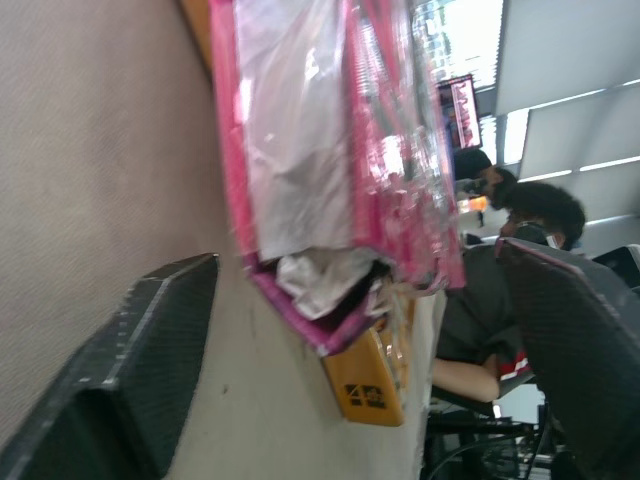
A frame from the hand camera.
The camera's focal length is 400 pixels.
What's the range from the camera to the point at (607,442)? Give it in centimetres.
about 6.0 cm
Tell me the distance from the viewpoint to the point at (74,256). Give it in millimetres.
about 81 mm
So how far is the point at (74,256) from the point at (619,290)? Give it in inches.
about 4.1 in
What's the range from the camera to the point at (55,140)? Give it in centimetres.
about 8.1 cm
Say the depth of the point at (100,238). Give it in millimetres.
about 86 mm
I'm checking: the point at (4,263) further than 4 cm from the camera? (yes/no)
yes
